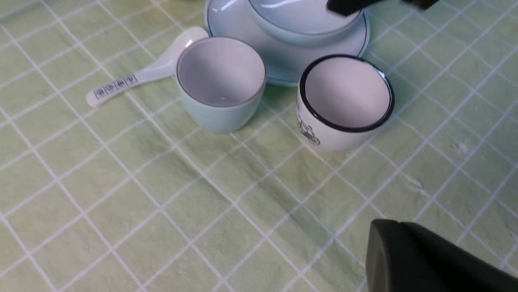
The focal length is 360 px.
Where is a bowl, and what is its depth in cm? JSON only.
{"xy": [299, 21], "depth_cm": 41.9}
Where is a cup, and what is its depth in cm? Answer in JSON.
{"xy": [344, 92], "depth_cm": 32.7}
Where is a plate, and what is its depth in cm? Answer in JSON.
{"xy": [229, 21], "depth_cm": 40.3}
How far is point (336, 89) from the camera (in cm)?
32.7
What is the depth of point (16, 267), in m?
0.28
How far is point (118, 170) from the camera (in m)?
0.32
